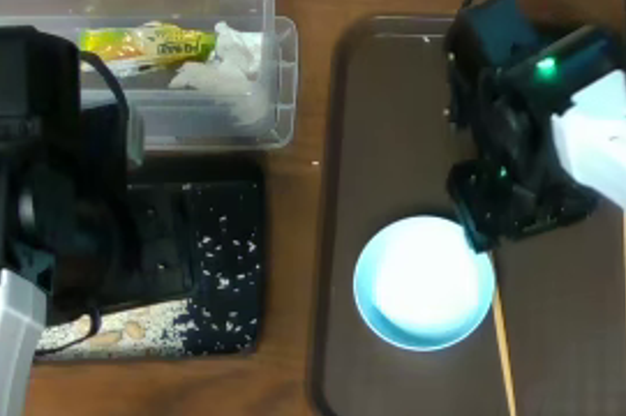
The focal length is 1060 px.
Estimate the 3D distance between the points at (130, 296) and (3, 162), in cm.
18.1
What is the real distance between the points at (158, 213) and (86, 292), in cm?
6.2
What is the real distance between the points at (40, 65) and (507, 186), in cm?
35.0
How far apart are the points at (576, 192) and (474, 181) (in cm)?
8.0
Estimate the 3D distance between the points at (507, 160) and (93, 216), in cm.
30.3
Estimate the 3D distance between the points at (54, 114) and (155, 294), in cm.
12.8
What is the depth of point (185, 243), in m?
0.633
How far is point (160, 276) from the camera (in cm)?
61.2
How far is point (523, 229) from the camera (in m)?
0.799
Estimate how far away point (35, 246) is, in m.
0.465
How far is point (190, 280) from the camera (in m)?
0.630
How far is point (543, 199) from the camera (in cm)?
76.6
